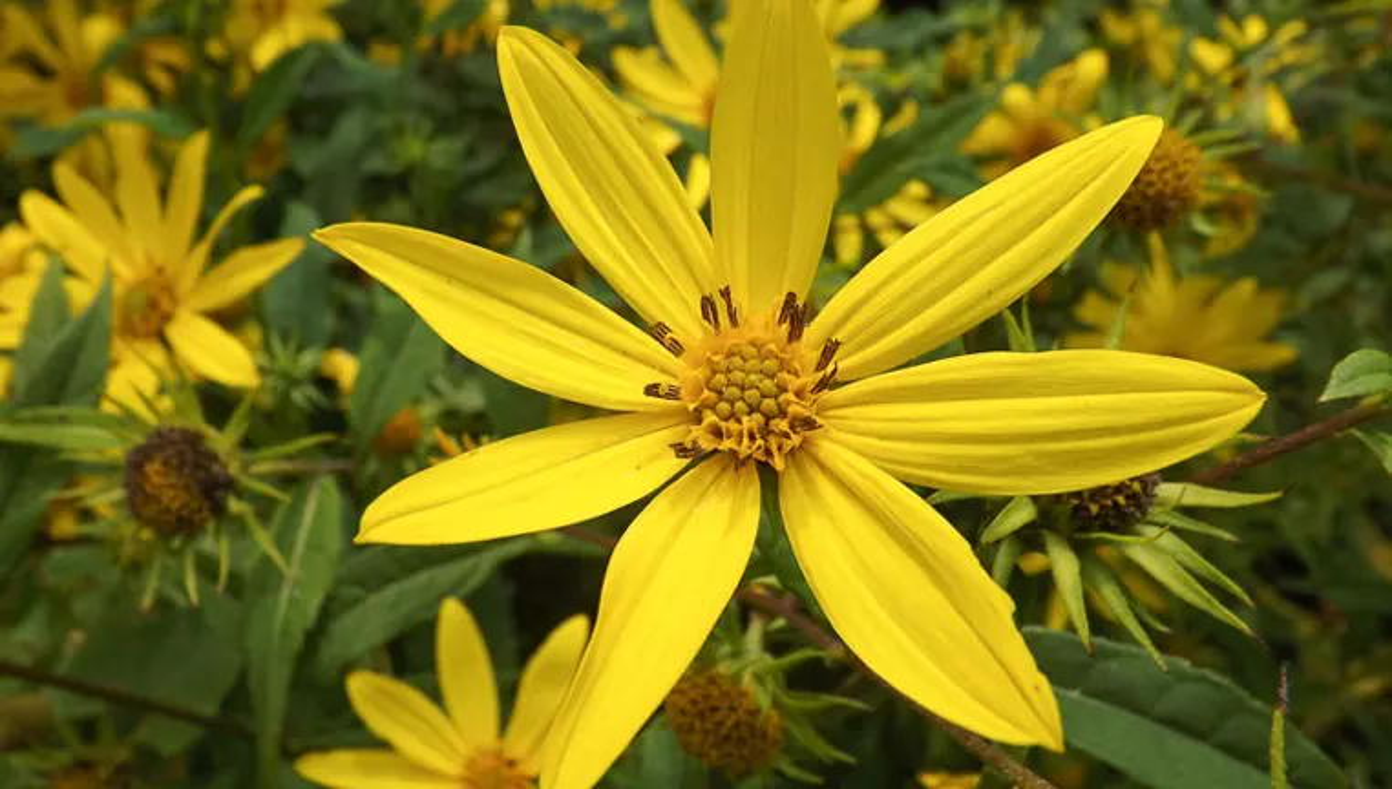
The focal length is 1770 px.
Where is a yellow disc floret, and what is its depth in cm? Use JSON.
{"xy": [748, 382], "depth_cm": 14.4}
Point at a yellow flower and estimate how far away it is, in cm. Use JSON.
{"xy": [156, 263], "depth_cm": 21.0}
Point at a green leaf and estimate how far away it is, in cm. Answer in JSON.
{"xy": [406, 605], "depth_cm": 17.4}
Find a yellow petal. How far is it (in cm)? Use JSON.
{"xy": [1040, 417], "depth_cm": 12.8}
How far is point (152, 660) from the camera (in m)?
0.196
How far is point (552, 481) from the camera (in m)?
0.136
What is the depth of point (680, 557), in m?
0.134
